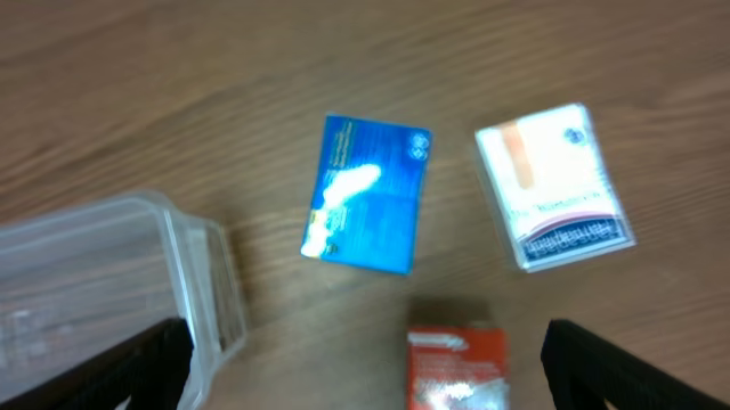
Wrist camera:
Longest visible extent of the blue box located at (363, 214)? No need to be exact.
about 4 inches
Check whether the blue box located at (363, 214) measures more than 5.3 inches from side to side. Answer yes or no.
no
